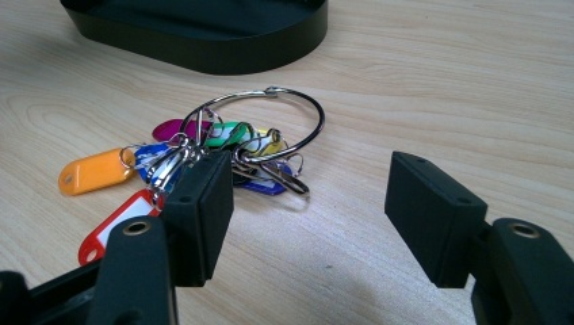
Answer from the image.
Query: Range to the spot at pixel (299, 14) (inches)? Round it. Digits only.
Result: 11
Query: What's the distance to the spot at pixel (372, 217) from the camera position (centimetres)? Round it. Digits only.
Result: 14
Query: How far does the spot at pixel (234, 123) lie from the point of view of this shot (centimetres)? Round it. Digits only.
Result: 18
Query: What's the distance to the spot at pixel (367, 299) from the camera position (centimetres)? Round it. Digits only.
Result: 12
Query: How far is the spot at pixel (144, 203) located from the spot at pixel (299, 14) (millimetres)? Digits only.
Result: 236
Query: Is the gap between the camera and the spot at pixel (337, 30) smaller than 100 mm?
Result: No.
